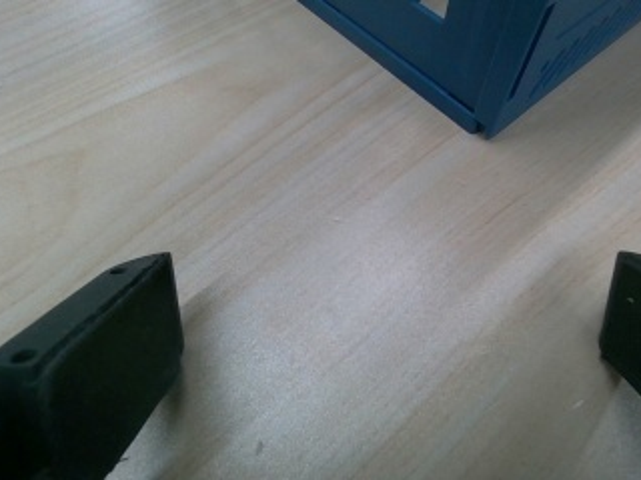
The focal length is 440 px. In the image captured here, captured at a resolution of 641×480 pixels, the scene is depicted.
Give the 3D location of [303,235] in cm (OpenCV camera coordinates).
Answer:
(-0.4, -0.1, 11.2)

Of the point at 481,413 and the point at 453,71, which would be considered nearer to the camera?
the point at 481,413

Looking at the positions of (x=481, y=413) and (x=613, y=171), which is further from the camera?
(x=613, y=171)

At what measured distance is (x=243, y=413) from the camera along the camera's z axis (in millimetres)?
93

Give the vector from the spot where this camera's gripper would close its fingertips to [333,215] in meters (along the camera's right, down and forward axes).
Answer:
(-0.013, -0.014, 0.001)

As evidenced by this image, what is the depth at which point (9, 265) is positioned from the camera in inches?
4.42

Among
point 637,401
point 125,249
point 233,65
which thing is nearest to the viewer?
point 637,401

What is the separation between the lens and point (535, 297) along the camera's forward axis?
0.10 meters

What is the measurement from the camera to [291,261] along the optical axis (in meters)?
0.11

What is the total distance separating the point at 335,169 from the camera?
12.1 cm

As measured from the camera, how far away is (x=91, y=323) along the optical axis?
0.06 metres

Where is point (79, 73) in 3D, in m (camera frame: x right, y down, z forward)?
(-0.077, -0.053, 0.142)

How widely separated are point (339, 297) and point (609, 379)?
2.48 inches

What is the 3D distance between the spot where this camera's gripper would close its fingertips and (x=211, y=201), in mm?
49

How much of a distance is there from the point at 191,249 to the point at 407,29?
3.31 inches

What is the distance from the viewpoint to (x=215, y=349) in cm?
10.0

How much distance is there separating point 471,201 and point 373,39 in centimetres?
6.1

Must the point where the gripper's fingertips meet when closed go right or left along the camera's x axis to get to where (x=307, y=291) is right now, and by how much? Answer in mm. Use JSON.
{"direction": "left", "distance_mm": 20}

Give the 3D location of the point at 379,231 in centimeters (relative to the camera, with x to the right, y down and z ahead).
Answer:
(1.5, -0.2, 11.1)

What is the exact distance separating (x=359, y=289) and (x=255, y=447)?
41 millimetres

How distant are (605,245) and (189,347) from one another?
0.10 m

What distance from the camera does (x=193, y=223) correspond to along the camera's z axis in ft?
0.38

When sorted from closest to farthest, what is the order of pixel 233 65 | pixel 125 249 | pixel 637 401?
pixel 637 401
pixel 125 249
pixel 233 65

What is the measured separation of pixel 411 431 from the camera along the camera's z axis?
0.09 m

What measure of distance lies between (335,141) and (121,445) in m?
0.09

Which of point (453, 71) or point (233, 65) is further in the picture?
point (233, 65)

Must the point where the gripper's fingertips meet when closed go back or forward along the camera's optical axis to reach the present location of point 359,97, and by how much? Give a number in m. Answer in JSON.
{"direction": "forward", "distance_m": 0.020}
